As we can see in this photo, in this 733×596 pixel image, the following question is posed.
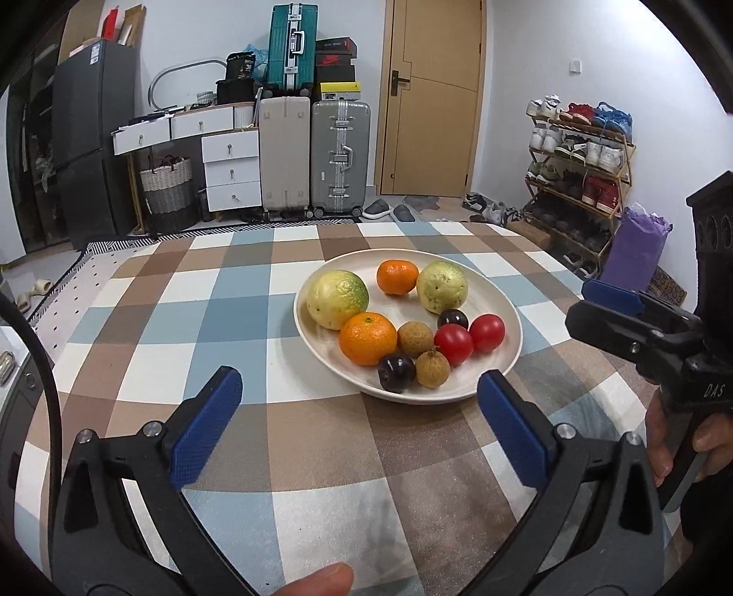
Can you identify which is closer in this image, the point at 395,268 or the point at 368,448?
the point at 368,448

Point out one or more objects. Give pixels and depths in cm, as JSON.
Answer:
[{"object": "plate", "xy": [458, 383], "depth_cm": 21.8}, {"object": "table", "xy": [192, 294], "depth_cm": 30.7}, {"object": "suitcases", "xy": [338, 161], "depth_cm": 185.1}]

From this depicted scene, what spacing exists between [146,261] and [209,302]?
202 mm

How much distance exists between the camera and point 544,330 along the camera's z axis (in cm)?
28.7

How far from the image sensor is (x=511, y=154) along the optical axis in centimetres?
228.9

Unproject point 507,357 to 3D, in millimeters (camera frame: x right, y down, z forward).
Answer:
(135, 63, 224)

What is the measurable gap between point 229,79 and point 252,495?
2105 millimetres

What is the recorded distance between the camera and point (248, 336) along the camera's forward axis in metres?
0.257

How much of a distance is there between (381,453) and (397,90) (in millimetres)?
2925

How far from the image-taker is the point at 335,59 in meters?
1.518

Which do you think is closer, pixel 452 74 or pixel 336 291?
pixel 336 291

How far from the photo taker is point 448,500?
0.452 feet

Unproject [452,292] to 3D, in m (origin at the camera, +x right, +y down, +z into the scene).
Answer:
(0.090, 0.004, 0.262)

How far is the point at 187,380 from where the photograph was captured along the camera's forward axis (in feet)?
0.666

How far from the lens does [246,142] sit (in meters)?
1.603

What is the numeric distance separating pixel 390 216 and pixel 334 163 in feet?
2.037

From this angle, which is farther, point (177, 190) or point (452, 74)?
point (452, 74)

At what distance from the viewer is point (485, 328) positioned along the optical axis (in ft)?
0.778
